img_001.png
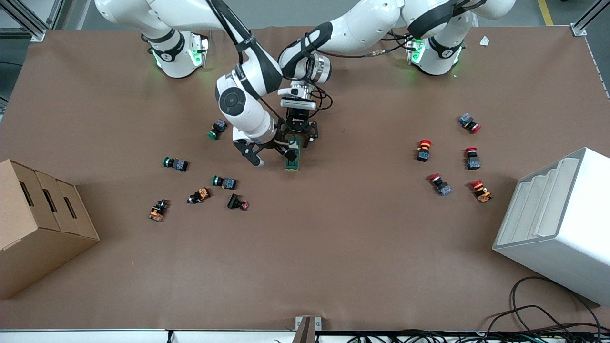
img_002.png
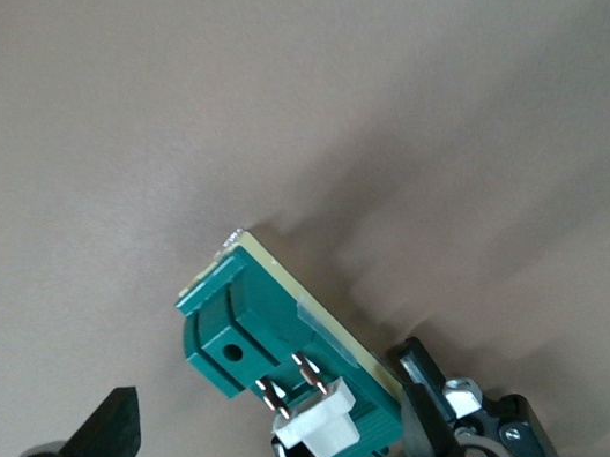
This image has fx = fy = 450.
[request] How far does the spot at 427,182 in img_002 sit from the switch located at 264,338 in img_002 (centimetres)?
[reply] Around 9.6 centimetres, point to point.
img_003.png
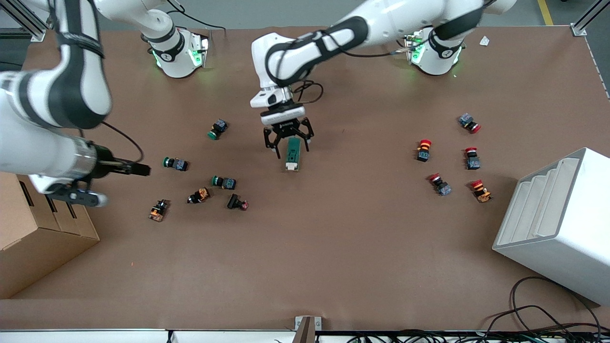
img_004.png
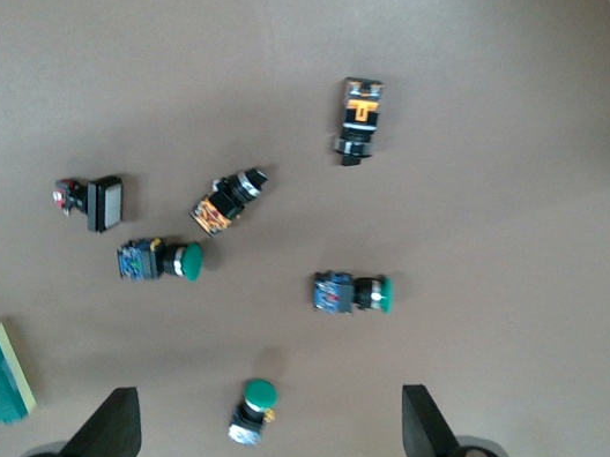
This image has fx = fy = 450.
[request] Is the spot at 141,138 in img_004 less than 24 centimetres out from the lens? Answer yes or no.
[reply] No.
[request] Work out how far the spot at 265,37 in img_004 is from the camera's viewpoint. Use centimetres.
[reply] The camera is 39.2 centimetres from the spot at 265,37 in img_004.
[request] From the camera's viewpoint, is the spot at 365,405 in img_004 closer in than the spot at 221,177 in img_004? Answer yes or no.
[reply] No.
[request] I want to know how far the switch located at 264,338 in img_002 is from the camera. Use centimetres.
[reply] The switch located at 264,338 in img_002 sits about 17.9 centimetres away.
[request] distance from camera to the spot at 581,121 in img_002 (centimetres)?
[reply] Close to 17.7 centimetres.
